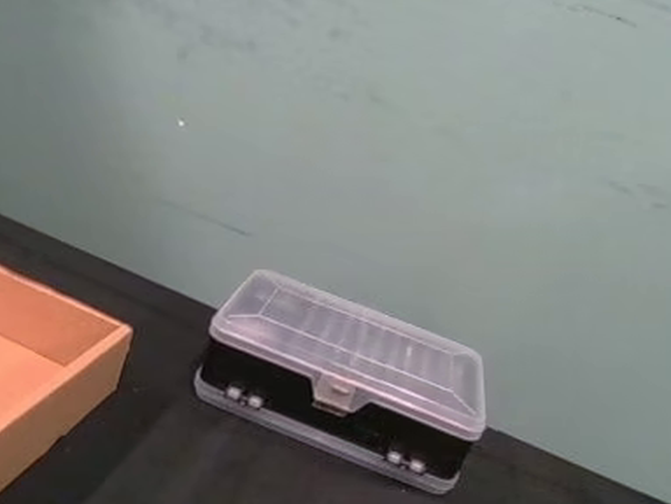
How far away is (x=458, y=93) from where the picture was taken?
66.3cm

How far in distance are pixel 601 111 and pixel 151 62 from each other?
17.45 inches

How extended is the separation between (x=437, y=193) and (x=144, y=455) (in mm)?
445

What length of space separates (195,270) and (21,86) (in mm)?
290

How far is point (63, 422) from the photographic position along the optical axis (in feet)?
1.009

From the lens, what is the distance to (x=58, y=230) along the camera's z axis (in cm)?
81.9

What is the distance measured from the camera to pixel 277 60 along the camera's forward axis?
0.695m

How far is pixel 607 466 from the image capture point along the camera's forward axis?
0.735 m

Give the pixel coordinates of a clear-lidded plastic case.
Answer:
(342, 373)

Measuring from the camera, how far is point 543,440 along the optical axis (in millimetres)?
744

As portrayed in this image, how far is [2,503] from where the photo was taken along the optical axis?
0.267 metres

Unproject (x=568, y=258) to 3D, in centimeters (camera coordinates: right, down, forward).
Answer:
(22.1, 0.7, 68.1)

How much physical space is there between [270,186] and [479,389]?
0.398m

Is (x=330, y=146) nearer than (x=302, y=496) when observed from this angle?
No

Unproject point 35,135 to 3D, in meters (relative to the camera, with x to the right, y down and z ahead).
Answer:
(-0.350, -0.137, 0.786)

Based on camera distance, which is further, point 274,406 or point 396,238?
point 396,238

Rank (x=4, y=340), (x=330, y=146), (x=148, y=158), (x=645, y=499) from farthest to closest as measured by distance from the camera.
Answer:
1. (x=148, y=158)
2. (x=330, y=146)
3. (x=645, y=499)
4. (x=4, y=340)

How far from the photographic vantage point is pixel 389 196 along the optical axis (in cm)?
70.6
